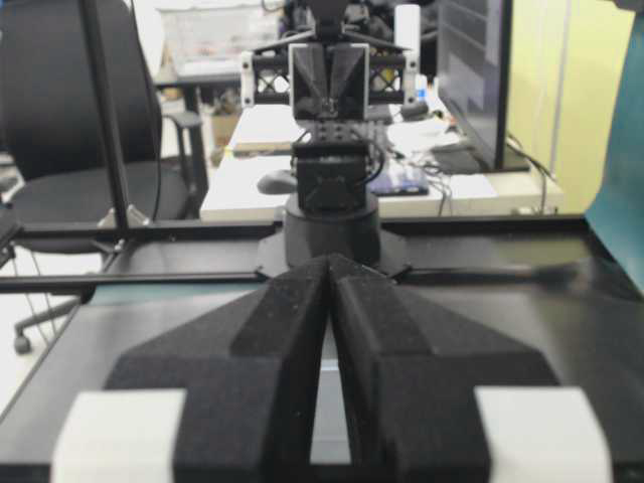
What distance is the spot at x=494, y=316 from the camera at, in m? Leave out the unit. 0.724
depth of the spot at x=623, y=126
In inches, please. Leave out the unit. 32.1
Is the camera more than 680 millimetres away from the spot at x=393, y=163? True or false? true
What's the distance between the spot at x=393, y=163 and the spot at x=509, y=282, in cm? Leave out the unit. 52.5
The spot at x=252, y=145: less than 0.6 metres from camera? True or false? false
